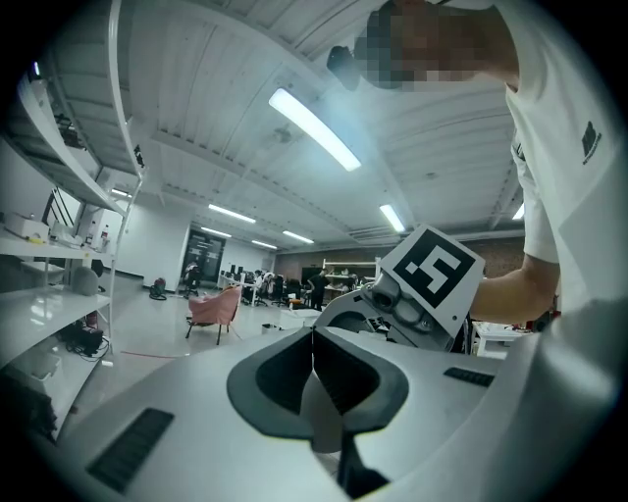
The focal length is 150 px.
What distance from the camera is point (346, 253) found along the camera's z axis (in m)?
5.039

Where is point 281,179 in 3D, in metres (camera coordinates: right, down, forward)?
(-0.612, -1.437, 2.684)

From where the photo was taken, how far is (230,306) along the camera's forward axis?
207.4 cm

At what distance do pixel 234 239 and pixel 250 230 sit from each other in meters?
0.729

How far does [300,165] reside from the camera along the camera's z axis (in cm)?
224.1

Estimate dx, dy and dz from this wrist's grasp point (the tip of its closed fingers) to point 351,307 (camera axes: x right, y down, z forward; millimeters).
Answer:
(41, 14, 67)

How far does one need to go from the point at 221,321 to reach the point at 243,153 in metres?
2.680

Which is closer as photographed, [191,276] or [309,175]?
[309,175]

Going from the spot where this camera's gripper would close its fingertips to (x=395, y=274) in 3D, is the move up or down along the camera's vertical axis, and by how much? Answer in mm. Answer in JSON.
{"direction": "up", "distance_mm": 33}

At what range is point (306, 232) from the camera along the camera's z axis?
5.231 meters

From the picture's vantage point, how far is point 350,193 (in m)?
2.848

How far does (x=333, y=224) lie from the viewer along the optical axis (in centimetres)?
409.5

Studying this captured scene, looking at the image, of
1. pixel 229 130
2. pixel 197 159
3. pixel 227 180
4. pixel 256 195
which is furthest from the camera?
pixel 256 195

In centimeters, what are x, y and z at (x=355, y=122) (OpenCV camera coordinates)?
(44.2, -136.0, 120.7)

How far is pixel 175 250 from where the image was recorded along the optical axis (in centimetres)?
379.4

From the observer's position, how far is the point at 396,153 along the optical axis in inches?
65.63

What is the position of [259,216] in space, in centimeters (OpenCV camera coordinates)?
(-171.1, -121.3, 456.9)

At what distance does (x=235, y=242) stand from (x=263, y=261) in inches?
53.34

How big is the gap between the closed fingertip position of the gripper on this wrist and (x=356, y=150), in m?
2.312

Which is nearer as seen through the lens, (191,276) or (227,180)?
(227,180)

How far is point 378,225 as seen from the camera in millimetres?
4160

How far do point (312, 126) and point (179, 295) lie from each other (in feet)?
18.163

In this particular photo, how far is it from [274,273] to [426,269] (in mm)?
6478

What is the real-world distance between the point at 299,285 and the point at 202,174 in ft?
12.937

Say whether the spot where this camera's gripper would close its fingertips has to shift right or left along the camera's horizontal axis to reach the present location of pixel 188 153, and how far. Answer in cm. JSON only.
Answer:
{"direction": "left", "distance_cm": 198.3}

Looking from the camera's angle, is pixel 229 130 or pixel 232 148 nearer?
pixel 229 130

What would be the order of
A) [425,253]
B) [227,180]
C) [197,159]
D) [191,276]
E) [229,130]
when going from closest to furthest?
[425,253], [229,130], [197,159], [227,180], [191,276]
